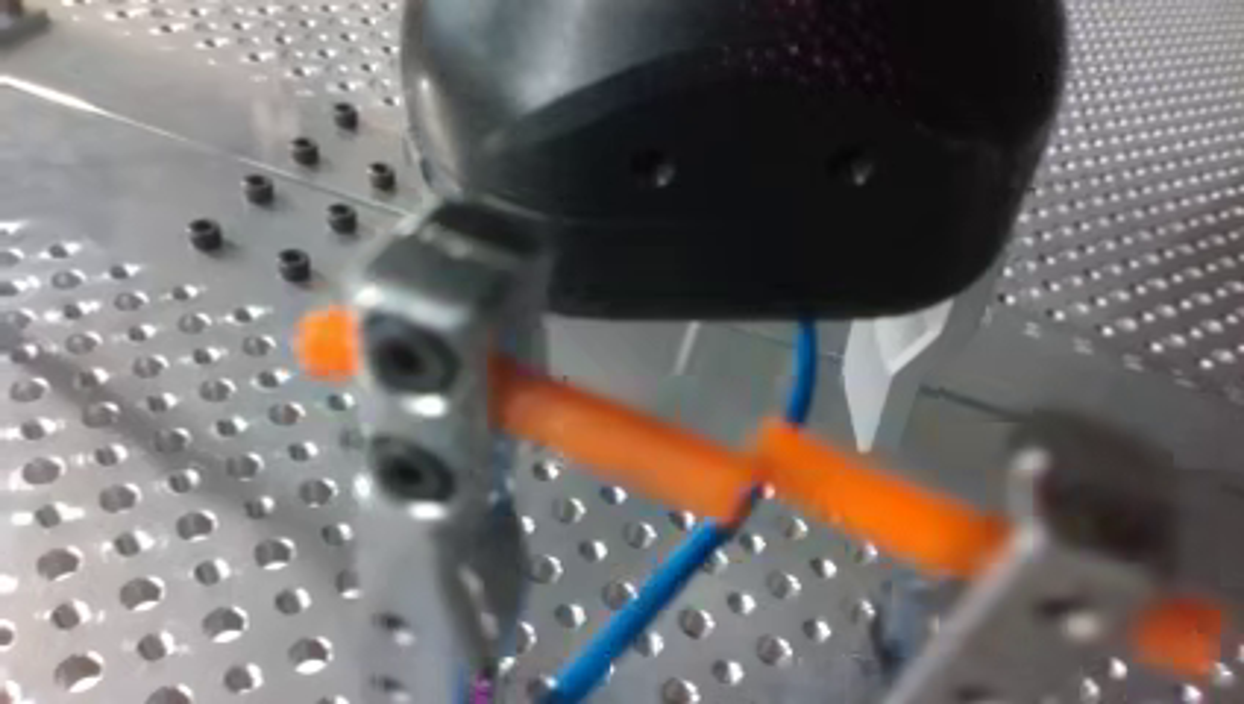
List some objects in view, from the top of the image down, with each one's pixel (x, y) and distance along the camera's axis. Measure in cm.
black screw: [344, 115]; 34.6 cm
black screw: [303, 151]; 32.4 cm
black screw: [379, 174]; 32.4 cm
black screw: [259, 189]; 30.2 cm
black screw: [341, 218]; 30.1 cm
black screw: [203, 233]; 27.9 cm
black screw: [294, 265]; 27.8 cm

